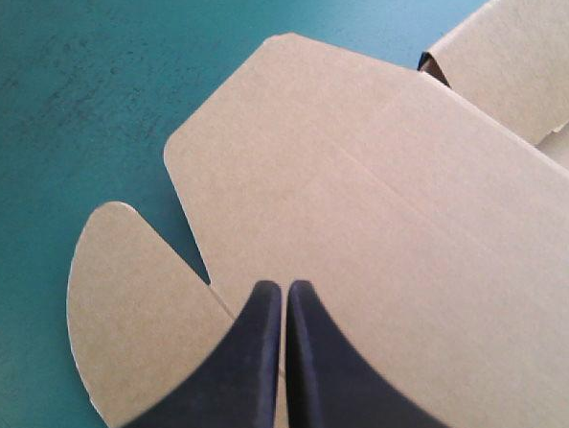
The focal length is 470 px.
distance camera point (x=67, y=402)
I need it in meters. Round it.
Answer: Roughly 0.30 m from the viewpoint.
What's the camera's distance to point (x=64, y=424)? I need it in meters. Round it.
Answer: Depth: 0.29 m.
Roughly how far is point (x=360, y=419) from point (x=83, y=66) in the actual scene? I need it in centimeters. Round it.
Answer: Straight line: 44 cm.
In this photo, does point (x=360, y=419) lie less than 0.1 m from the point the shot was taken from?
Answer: yep
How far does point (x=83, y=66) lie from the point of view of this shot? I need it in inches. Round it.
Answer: The depth is 17 in.
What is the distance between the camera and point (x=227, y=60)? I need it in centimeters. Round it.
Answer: I'd estimate 42 cm.
